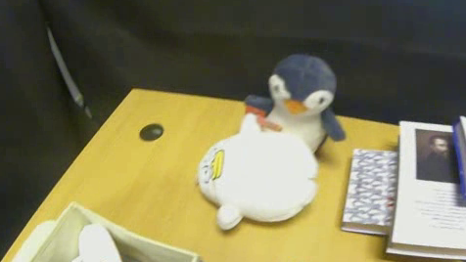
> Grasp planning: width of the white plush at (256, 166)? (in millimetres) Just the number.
178
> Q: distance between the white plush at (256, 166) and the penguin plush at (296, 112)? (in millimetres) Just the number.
115
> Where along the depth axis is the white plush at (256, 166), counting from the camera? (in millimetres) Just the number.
453
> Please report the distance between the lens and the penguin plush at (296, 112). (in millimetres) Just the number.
473
